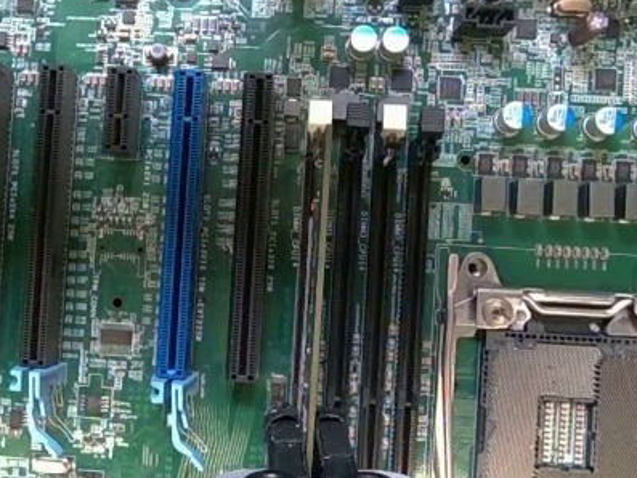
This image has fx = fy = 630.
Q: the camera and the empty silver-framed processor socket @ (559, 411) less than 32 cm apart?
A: Yes.
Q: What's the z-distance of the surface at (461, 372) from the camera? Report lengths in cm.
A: 19.1 cm.
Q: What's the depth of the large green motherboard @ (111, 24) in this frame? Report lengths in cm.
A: 19.2 cm.
